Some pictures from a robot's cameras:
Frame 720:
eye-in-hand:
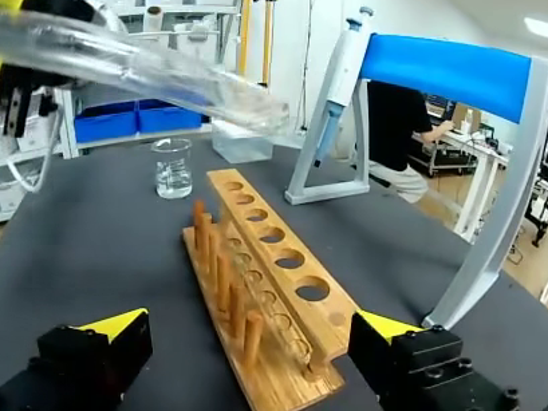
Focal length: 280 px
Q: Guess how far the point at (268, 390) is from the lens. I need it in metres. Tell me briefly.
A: 0.17 m.
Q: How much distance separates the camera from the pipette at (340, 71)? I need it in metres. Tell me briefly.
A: Looks like 0.32 m.
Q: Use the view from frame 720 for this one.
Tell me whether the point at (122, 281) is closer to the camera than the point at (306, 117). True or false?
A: true
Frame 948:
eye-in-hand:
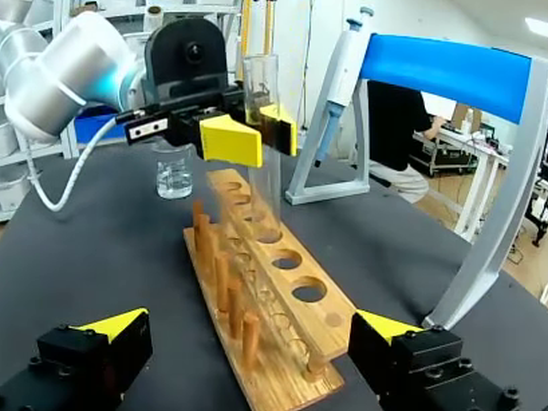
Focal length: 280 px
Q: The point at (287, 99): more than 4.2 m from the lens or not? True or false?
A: false
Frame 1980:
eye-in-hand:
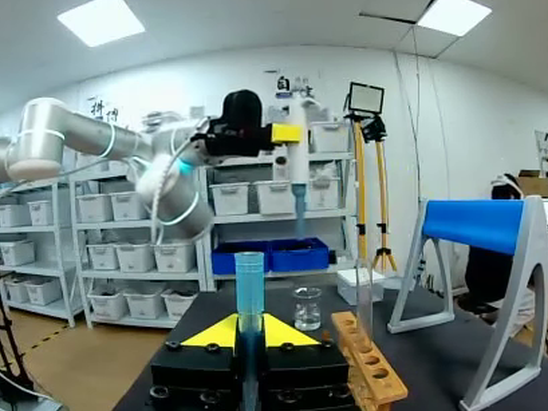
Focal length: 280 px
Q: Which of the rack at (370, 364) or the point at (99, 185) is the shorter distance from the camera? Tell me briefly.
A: Should be the rack at (370, 364).
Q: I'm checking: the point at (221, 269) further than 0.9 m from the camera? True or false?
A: true
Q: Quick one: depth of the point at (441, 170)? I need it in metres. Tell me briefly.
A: 2.62 m from the camera.
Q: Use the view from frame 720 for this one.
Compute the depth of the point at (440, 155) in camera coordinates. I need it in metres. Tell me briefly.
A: About 2.89 m.
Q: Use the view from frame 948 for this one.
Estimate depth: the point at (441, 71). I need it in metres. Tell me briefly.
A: Depth: 0.23 m.
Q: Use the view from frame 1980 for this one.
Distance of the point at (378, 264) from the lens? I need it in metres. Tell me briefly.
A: 2.38 m from the camera.
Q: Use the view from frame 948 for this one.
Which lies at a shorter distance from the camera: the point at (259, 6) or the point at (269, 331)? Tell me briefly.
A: The point at (269, 331) is the nearer one.
